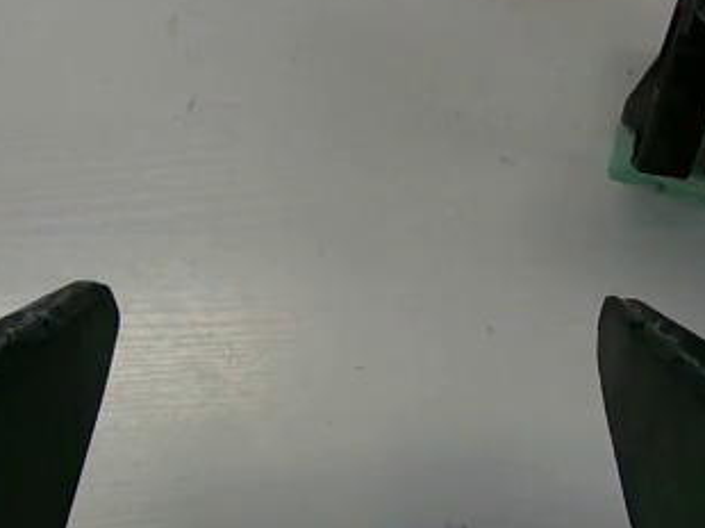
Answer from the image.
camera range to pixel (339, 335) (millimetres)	380
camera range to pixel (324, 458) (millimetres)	371
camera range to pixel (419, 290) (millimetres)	387
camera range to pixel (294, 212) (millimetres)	388
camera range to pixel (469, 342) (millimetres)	386
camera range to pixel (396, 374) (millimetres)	380
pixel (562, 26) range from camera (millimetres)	416
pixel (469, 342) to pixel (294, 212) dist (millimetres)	94
